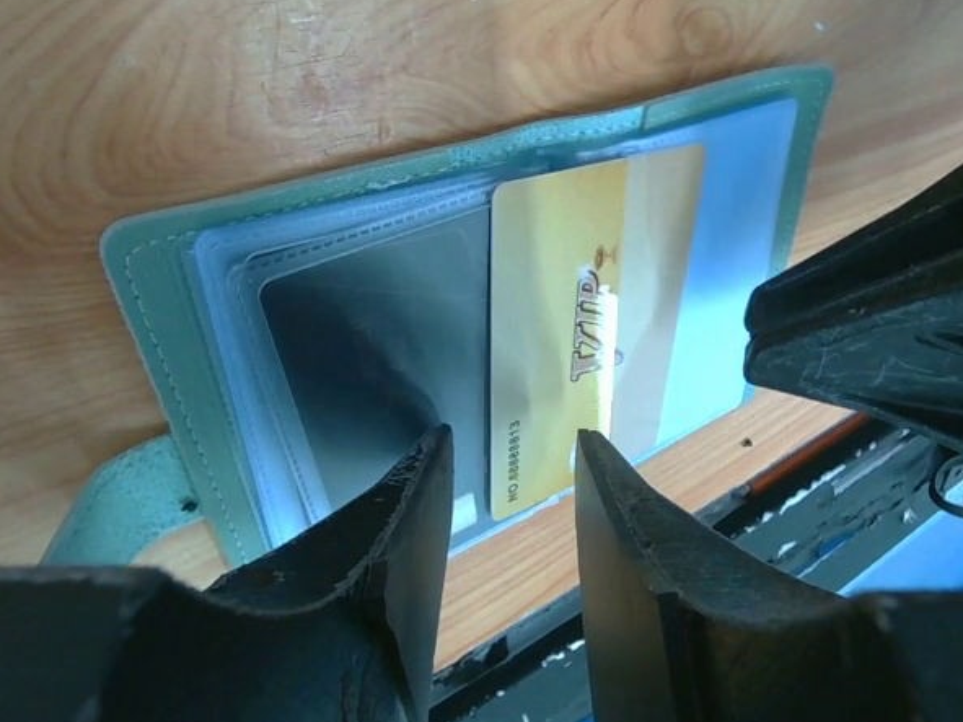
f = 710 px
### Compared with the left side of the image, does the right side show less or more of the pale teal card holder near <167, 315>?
Less.

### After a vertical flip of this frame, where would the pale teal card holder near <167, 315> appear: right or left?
Left.

